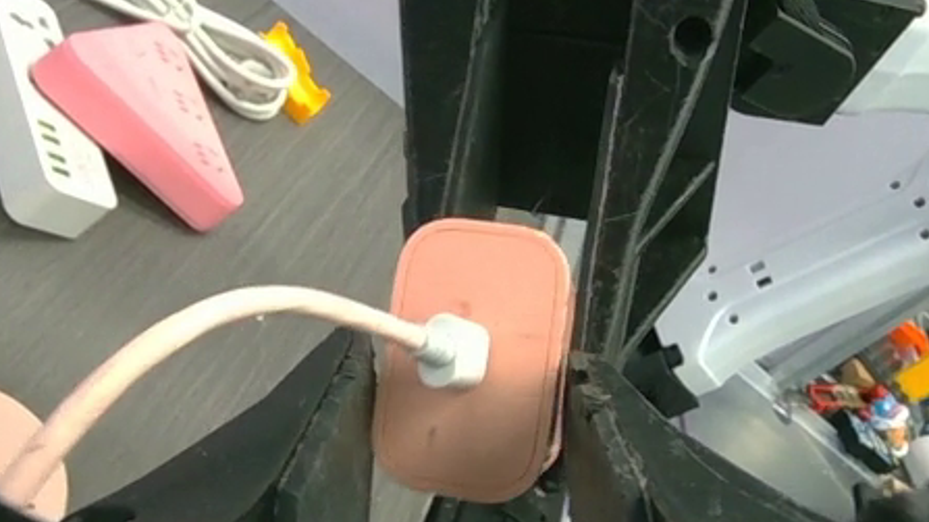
> Looking through the wrist camera, on which side of the gripper would you find the pink power strip at 115,80: right or left?
left
> If rows were numbered upward starting from the bottom edge, which of the white power strip at 48,165 or the pink power strip at 115,80 would be in a higher-numbered row?
the pink power strip
